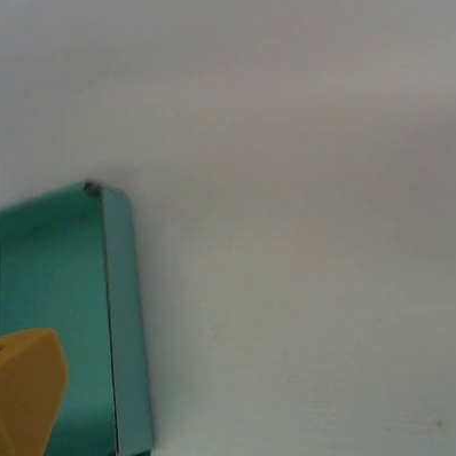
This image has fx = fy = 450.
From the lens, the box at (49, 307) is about 0.27 m away.
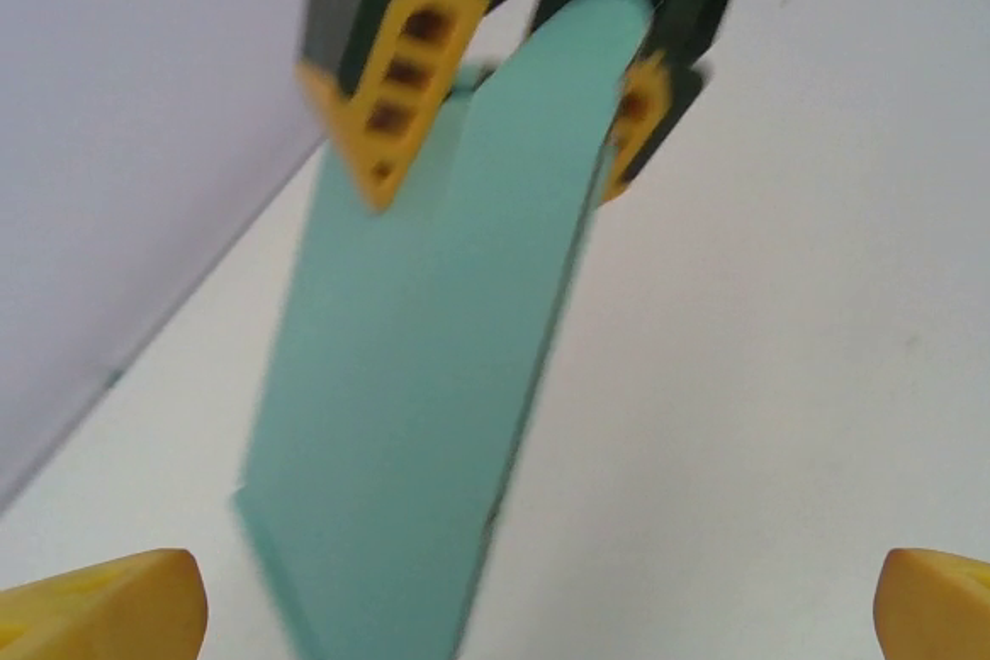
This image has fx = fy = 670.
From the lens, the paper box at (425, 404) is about 0.14 m away.
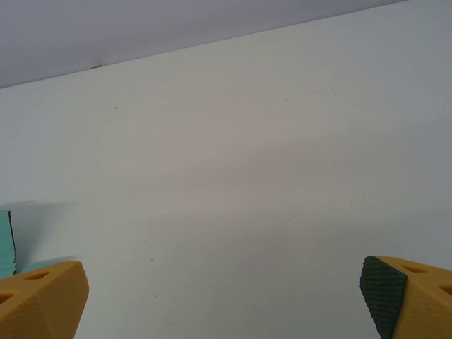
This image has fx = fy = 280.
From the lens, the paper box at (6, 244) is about 0.21 m away.
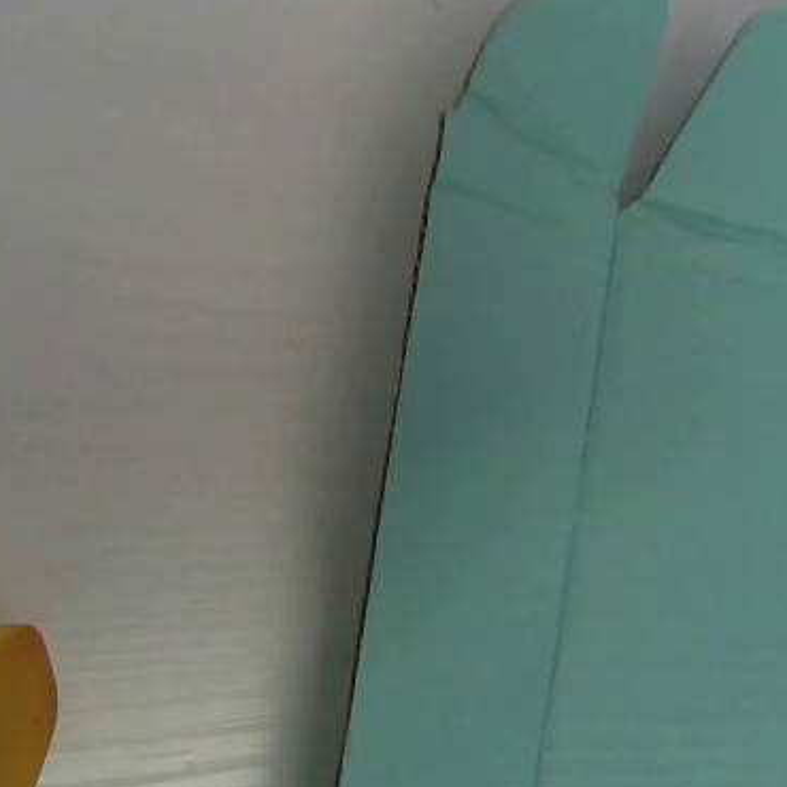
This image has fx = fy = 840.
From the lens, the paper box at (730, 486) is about 0.16 m away.
